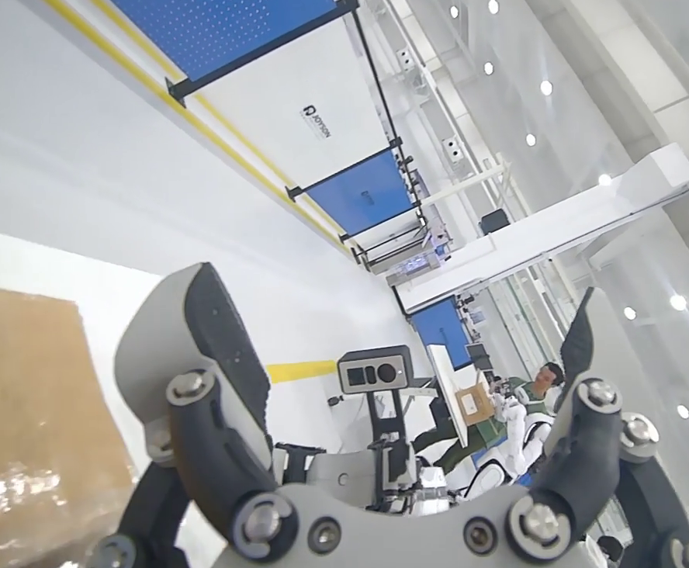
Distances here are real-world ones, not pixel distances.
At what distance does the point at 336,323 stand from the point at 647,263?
16.262 ft

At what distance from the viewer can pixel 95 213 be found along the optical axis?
1379 millimetres

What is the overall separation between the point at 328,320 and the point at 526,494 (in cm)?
318.5

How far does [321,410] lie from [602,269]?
18.575ft

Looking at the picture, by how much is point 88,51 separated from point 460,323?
5494 millimetres

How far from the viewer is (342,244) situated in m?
4.725

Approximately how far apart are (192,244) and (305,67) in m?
1.337

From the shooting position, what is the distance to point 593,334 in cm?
8.9

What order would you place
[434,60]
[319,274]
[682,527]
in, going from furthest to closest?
[434,60]
[319,274]
[682,527]

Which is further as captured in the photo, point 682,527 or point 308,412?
point 308,412

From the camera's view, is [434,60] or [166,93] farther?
[434,60]

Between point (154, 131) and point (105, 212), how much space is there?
73.5 cm

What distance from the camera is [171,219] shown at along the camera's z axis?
178.9 cm

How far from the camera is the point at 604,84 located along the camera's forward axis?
4471 millimetres

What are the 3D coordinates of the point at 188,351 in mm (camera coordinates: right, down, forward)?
(-34, 15, 86)

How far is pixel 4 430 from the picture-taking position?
17.0 centimetres

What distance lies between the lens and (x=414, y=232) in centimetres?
498.0

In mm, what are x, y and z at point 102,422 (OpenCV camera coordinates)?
(-124, 71, 207)

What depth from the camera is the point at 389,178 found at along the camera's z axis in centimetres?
374.6

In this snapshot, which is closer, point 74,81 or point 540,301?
point 74,81

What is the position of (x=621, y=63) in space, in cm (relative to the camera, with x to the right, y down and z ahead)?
(330.9, -269.5, 386.5)

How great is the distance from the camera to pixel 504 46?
17.011ft

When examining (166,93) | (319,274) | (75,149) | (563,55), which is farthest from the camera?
(563,55)
